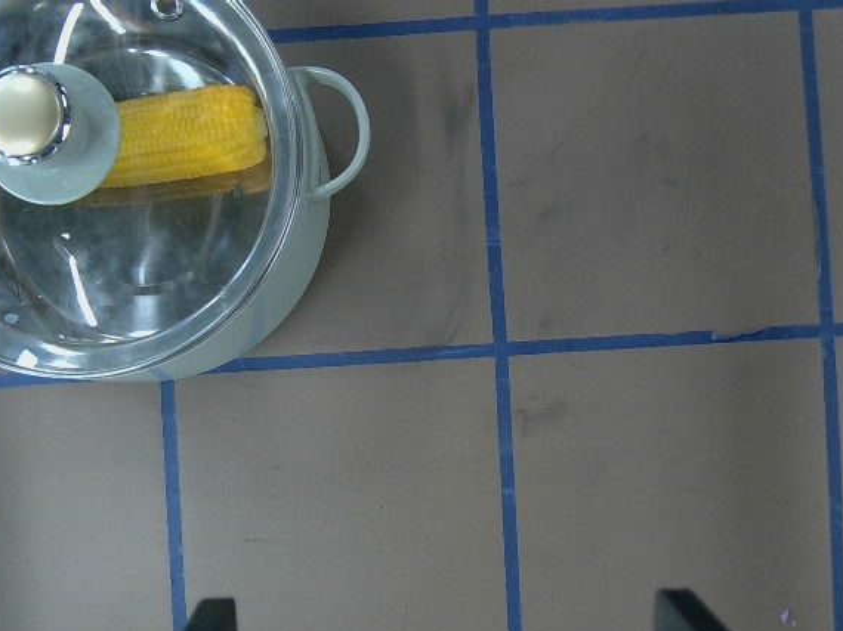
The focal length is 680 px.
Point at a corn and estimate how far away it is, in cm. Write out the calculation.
Position in the image: (190, 133)
Edge pixels: (174, 93), (187, 178)
Size in the image = √((187 − 174)² + (178 − 93)²) = 86 px
True size ≈ 4.9 cm
Distance from the camera = focal length × true size ÷ size in the image = 680 × 4.9 ÷ 86 = 38.7 cm
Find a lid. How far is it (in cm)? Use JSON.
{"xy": [101, 284], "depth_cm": 44.4}
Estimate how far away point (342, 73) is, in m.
0.494
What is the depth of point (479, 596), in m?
0.495
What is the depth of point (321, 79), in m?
0.371
